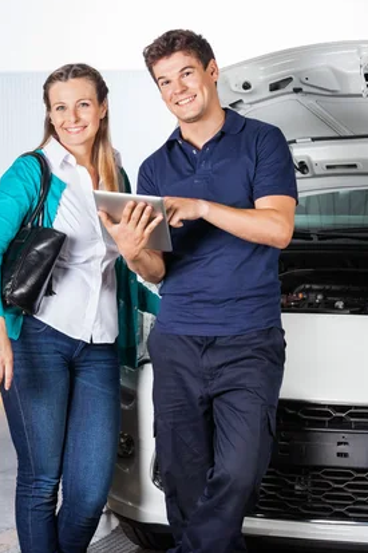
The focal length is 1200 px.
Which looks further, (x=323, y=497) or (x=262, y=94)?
(x=262, y=94)

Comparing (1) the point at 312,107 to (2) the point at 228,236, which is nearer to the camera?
(2) the point at 228,236

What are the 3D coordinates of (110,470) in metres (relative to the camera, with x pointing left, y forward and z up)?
(0.23, 3.67, -0.60)

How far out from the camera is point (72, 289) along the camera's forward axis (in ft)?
11.8

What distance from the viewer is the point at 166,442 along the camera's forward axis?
3.49 m

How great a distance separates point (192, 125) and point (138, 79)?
21.4ft

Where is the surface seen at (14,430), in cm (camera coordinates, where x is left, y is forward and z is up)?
(51, 360, -46)

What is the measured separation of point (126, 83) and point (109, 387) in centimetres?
653

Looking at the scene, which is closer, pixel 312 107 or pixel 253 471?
pixel 253 471

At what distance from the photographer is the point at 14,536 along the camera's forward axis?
15.9ft

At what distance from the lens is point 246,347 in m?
3.39

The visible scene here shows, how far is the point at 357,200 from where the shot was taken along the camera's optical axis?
5135 millimetres

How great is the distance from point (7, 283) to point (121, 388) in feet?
2.28

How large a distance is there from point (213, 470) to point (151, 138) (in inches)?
269

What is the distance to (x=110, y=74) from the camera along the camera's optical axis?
392 inches

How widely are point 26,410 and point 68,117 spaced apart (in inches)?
34.7

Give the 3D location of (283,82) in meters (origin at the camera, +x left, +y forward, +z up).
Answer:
(-0.38, 4.65, 0.75)

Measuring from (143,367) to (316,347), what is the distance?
0.56m

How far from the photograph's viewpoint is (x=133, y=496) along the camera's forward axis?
3.85 m

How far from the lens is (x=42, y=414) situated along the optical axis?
140 inches

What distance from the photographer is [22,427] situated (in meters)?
3.58
